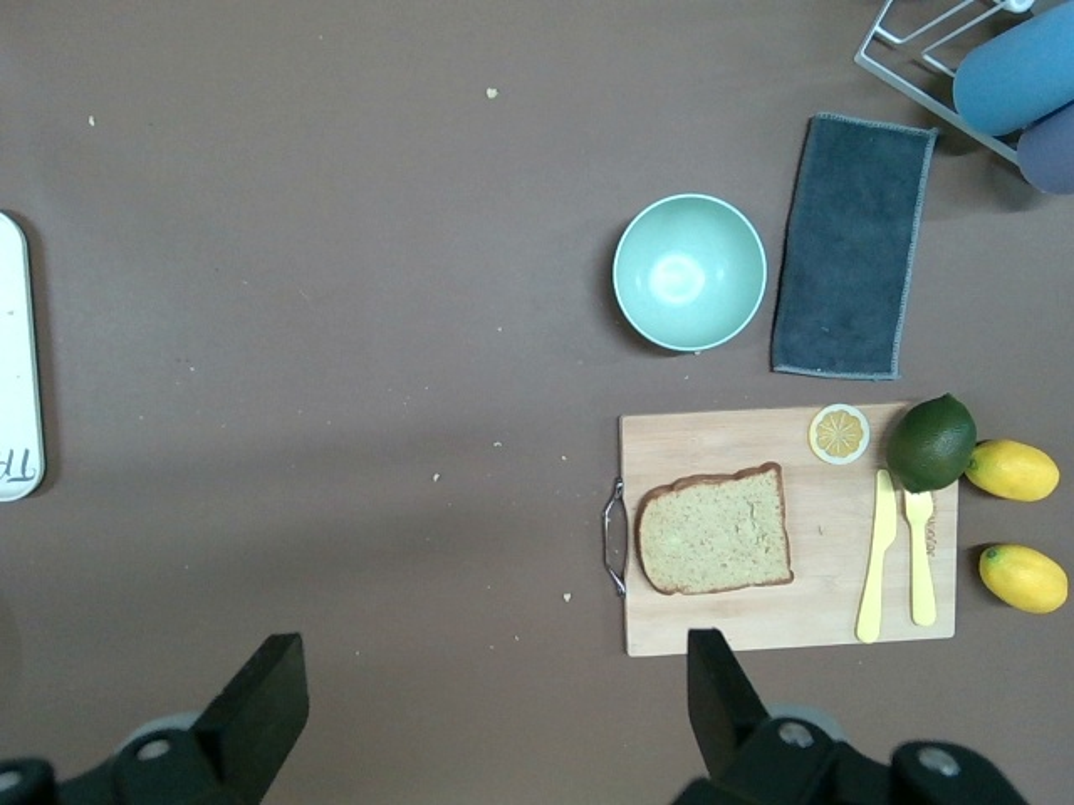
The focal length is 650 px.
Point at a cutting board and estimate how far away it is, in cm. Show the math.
Location: (811, 611)
Edge pixels: (762, 409), (773, 647)
Size in the image = √((773 - 762)² + (647 - 409)²) = 238 px
Actual size ≈ 23.5 cm
Distance from the camera = focal length × actual size / size in the image = 650 × 23.5 / 238 = 64.2 cm
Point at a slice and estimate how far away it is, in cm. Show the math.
Location: (710, 529)
Edge pixels: (636, 541), (784, 522)
Size in the image = √((784 - 636)² + (541 - 522)²) = 149 px
Actual size ≈ 14.4 cm
Distance from the camera = focal length × actual size / size in the image = 650 × 14.4 / 149 = 62.8 cm
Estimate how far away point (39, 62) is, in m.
0.57
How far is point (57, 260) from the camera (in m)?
0.59
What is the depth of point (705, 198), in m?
0.55
